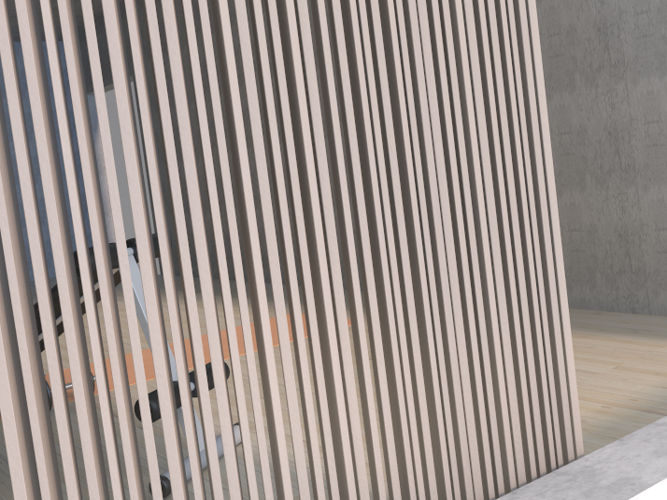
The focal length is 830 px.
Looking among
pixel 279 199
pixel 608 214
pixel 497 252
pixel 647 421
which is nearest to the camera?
pixel 279 199

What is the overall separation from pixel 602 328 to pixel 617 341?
0.89 ft

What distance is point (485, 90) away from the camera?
1.57 m

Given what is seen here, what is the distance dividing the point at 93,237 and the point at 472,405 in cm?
77

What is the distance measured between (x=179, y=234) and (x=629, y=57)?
10.6 feet

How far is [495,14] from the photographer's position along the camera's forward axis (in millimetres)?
1557

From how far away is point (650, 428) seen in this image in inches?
70.4

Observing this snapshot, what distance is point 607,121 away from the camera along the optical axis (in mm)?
3993

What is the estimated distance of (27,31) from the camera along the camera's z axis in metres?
1.06

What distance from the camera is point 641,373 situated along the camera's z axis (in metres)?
3.08

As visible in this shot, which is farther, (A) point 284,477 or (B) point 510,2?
(B) point 510,2

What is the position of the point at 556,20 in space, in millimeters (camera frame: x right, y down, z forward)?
(1121, -1156, 4131)

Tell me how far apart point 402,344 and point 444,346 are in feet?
0.41

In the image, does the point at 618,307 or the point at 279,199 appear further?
the point at 618,307

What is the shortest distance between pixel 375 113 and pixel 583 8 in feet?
9.83

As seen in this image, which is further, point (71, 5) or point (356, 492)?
point (356, 492)

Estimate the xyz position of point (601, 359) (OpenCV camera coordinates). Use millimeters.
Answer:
(1071, 437, 3332)

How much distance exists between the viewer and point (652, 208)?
3.88 metres

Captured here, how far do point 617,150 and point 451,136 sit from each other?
2.75 meters

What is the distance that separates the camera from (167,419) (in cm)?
118

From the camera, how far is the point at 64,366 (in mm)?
4522

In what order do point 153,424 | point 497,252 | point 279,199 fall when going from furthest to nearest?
point 153,424, point 497,252, point 279,199

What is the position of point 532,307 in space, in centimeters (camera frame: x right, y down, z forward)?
(39, 11, 163)
